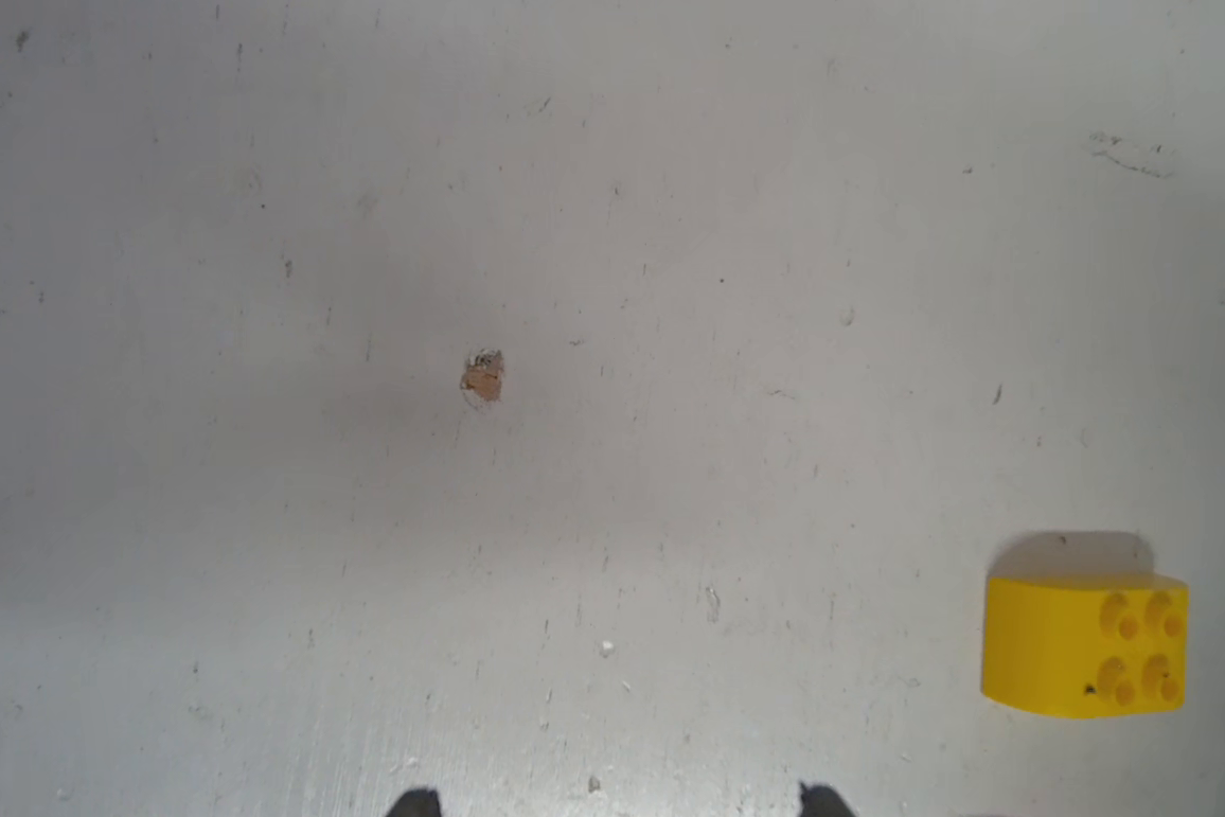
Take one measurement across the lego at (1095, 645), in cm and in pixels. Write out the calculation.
Real span ≈ 5.3 cm
Endpoints: (984, 645), (1185, 645)
Span in the image = 1185 - 984 = 201 px
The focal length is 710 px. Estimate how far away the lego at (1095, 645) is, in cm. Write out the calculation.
Distance = focal length × real span / span in the image = 710 × 5.3 / 201 = 18.7 cm
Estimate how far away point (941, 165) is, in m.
0.197
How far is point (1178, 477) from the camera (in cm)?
22.2
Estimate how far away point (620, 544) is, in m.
0.170
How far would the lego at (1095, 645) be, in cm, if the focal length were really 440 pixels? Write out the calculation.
Distance = focal length × real span / span in the image = 440 × 5.3 / 201 = 11.6 cm
